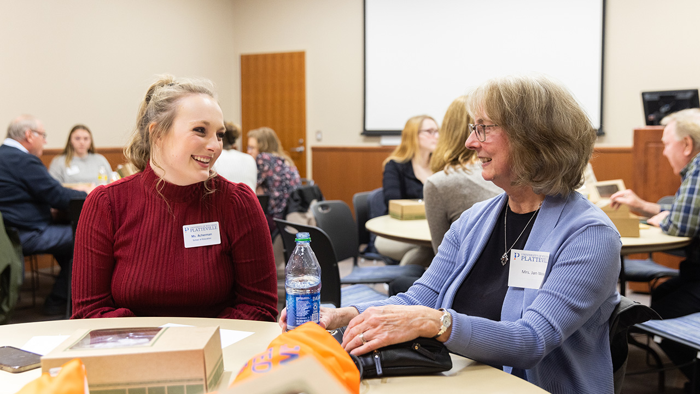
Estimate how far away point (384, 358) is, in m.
1.12
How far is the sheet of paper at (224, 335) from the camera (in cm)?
136.0
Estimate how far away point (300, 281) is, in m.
1.40
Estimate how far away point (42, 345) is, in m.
1.33
